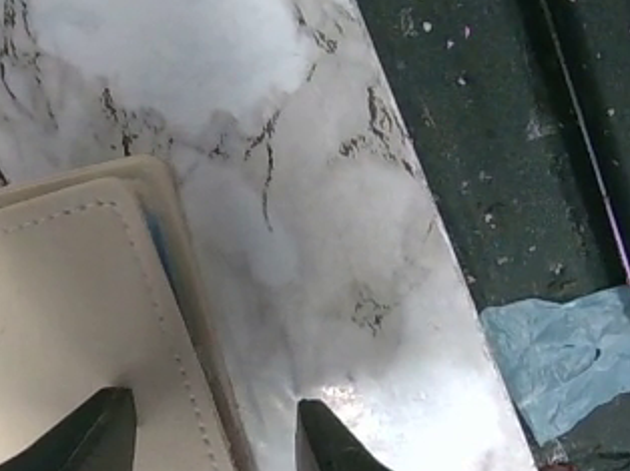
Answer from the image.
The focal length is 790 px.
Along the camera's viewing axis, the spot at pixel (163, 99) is 141 millimetres out.
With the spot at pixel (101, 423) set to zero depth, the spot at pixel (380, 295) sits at 34 millimetres.
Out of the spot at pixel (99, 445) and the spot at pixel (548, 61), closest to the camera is the spot at pixel (99, 445).
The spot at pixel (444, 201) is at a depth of 164 millimetres.
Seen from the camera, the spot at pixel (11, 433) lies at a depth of 146 millimetres.
